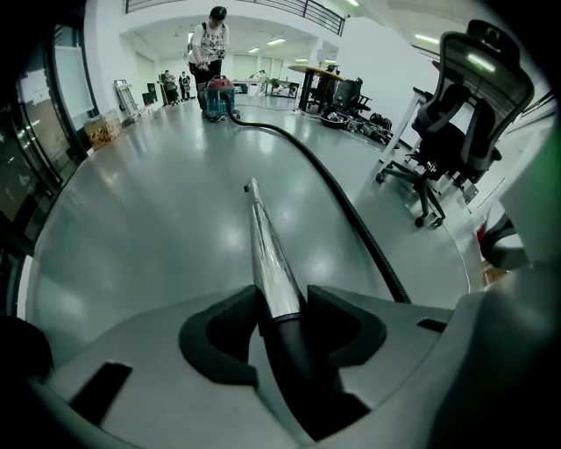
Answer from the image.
- farther from camera: the point at (326, 136) than the point at (355, 238)? (yes/no)
- Yes
- When you look at this photo, can you tell me which of the two, the point at (291, 179) or the point at (246, 234), is positioned farther away from the camera that took it?
- The point at (291, 179)
- Report the point-to-point distance between the point at (311, 249) and the point at (291, 179).
- About 14.6 inches
- Given the point at (209, 236) and the point at (179, 288), return the one farther from the camera.
- The point at (209, 236)
- what depth is the point at (311, 249) at
- About 16.9 inches
